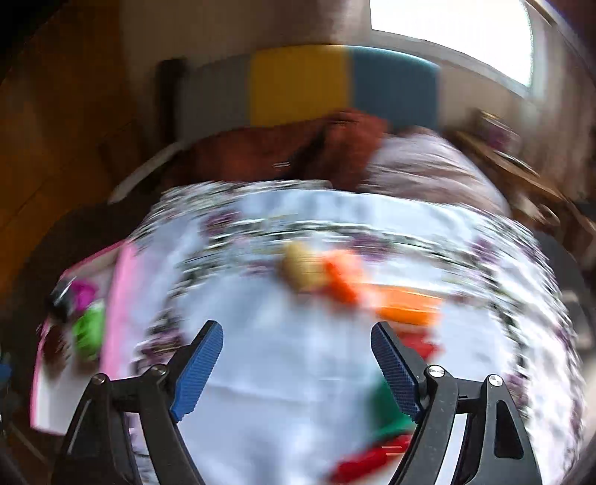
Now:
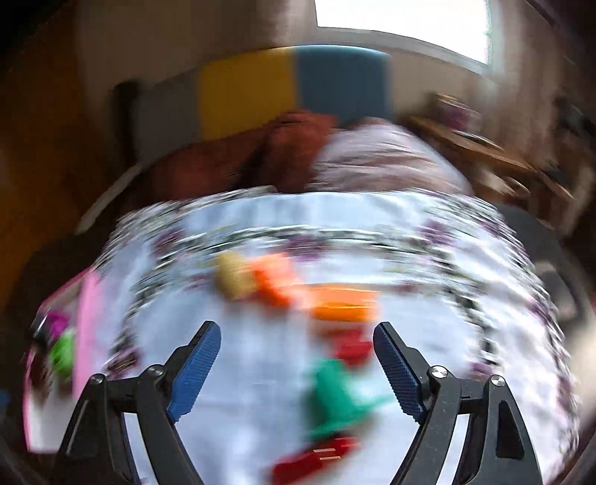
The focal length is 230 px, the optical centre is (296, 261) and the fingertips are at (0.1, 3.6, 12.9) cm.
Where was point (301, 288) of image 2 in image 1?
[370, 288]
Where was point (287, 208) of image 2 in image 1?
[349, 205]
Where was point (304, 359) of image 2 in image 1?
[372, 358]
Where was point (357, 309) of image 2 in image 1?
[420, 313]
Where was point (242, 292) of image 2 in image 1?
[311, 284]
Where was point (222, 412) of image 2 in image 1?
[281, 408]
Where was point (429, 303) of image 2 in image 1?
[478, 315]
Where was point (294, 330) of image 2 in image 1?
[361, 329]
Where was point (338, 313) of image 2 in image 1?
[403, 316]
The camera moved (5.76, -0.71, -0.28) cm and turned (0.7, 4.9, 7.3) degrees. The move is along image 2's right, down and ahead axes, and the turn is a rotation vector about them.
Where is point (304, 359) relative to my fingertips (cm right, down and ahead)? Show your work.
Match in image 1: (372, 358)
Lens distortion: too large to triangulate
Depth: about 20.3 cm
Right of the camera: about 0.8 cm
Down from the camera: about 9.3 cm
Offset = (right, down, depth) - fingertips = (0.8, 9.3, 20.3) - (0.1, 3.6, 12.9) = (0.7, 5.7, 7.4) cm
Between the fingers? no
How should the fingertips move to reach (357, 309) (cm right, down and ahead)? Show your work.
Match in image 1: (420, 313)
Lens distortion: too large to triangulate
Depth: about 21.5 cm
Right of the camera: about 5.9 cm
Down from the camera: about 4.7 cm
Offset = (right, down, depth) - fingertips = (5.9, 4.7, 21.5) - (0.1, 3.6, 12.9) = (5.8, 1.1, 8.6) cm
Between the fingers? no
